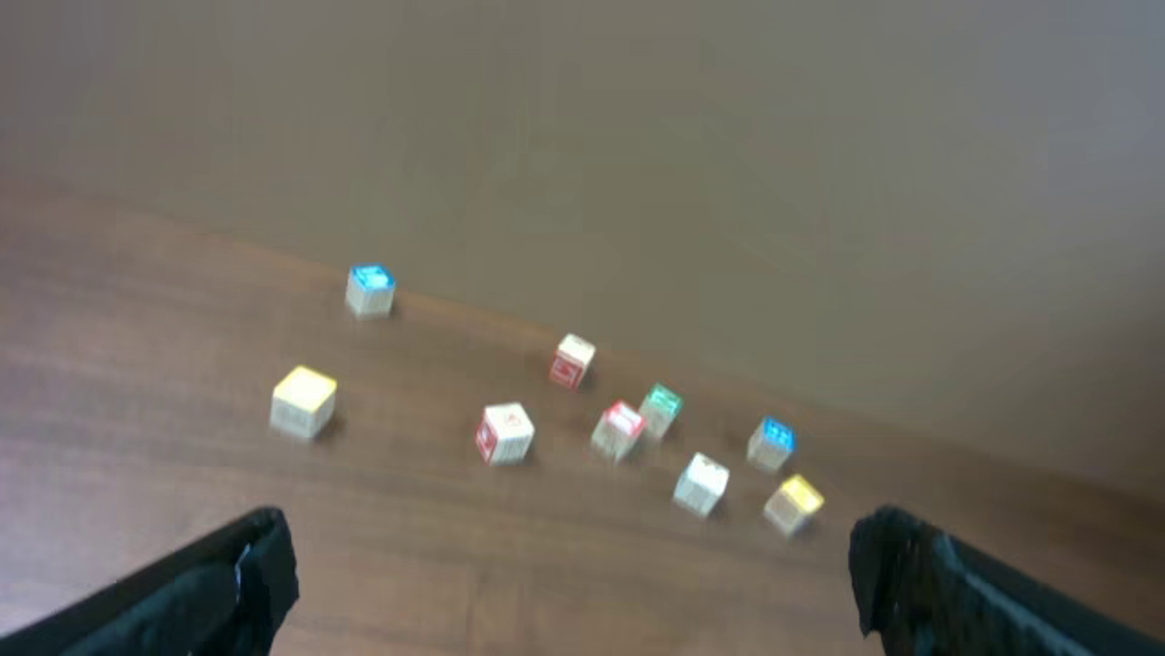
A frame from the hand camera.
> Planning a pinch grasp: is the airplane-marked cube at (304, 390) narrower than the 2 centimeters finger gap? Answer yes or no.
No
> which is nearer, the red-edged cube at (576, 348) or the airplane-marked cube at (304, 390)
The airplane-marked cube
